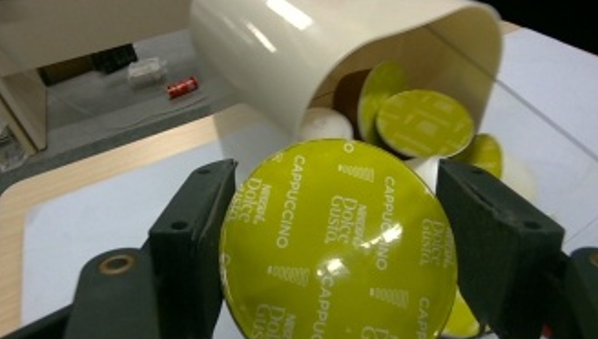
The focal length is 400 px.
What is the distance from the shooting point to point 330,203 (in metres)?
0.09

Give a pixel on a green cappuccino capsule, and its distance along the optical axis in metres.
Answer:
(338, 257), 0.084 metres

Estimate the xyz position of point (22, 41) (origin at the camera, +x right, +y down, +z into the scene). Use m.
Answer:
(-0.964, -0.449, 1.376)

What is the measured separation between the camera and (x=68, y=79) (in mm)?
2088

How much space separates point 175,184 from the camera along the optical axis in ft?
1.36

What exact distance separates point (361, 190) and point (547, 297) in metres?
0.04

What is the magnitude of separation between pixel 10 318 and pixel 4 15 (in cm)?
137.5

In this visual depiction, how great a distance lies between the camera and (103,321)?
0.06 m

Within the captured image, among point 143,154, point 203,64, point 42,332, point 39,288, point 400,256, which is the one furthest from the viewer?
point 143,154

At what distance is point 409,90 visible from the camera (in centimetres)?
25.4

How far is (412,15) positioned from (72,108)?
6.704ft

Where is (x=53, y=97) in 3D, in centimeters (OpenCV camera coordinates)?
(-121.1, -35.6, 195.3)

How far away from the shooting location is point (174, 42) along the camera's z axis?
2.28 metres

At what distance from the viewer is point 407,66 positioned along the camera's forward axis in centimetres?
25.0

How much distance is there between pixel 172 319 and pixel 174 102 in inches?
73.63

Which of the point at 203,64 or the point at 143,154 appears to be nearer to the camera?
the point at 203,64

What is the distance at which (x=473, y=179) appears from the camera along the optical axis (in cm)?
9.0

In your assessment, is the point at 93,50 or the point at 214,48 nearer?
the point at 214,48
